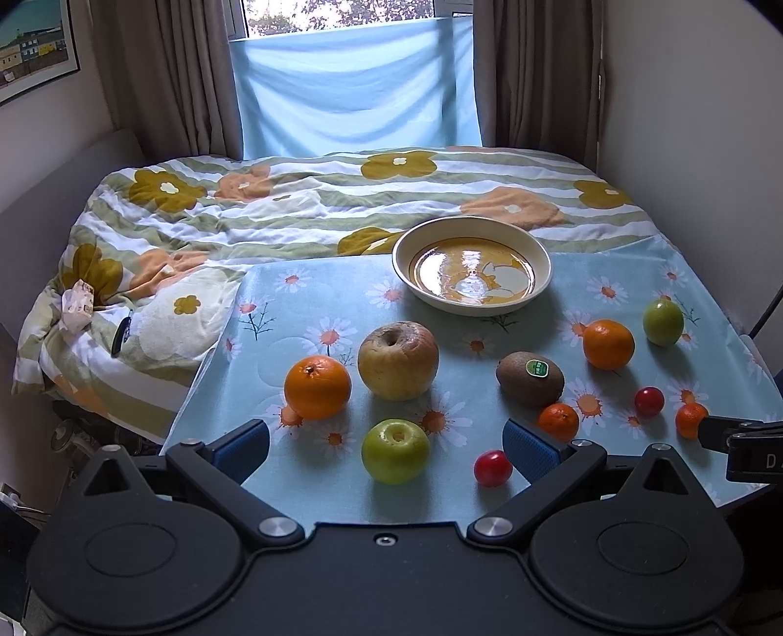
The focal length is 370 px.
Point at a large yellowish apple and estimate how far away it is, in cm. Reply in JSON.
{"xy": [398, 361], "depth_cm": 29.8}
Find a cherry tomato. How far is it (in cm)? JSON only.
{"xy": [492, 468], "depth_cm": 25.8}
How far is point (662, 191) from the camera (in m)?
0.917
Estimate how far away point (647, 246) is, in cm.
49.0
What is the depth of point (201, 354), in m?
0.685
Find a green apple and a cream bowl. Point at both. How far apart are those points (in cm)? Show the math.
Green apple: at (395, 451), depth ≈ 25.6 cm
Cream bowl: at (535, 247), depth ≈ 44.7 cm
Difference across the image ≈ 27.9 cm
Depth difference = 44.7 - 25.6 = 19.1 cm
Distance = √(difference across the image² + depth difference²) = √(27.9² + 19.1²) = 33.8 cm
